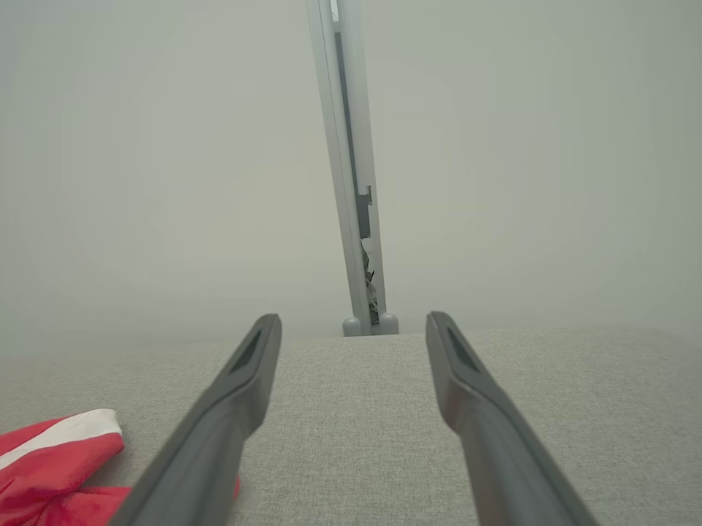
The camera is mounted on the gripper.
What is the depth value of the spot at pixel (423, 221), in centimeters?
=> Looks like 67.1 centimeters.
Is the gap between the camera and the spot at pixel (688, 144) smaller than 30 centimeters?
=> no
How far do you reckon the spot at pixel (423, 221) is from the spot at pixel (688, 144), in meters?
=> It comes to 0.443 meters.
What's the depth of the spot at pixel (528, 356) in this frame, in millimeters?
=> It's about 370 millimeters away.
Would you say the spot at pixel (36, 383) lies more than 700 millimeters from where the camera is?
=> no
